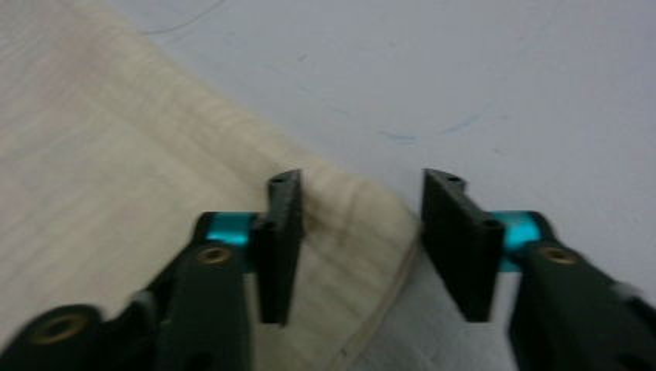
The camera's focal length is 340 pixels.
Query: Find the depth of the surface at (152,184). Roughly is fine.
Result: 12 centimeters.
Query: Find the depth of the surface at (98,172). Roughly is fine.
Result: 12 centimeters.
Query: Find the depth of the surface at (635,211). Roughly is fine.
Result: 11 centimeters.
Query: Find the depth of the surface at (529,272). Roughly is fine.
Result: 6 centimeters.
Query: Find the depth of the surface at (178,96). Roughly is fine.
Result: 14 centimeters.
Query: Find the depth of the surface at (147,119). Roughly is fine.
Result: 13 centimeters.
